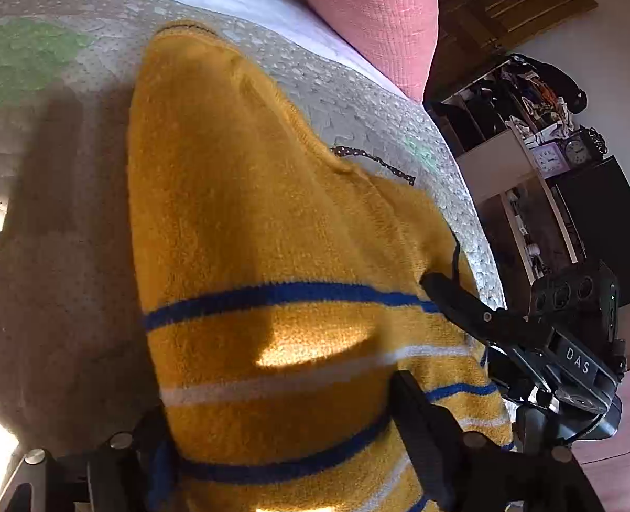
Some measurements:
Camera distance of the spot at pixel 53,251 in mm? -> ~91 mm.
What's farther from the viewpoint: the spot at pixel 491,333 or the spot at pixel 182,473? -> The spot at pixel 491,333.
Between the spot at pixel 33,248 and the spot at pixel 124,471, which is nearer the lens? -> The spot at pixel 124,471.
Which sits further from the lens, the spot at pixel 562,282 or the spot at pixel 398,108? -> The spot at pixel 398,108.
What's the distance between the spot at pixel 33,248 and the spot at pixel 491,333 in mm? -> ~205 mm.
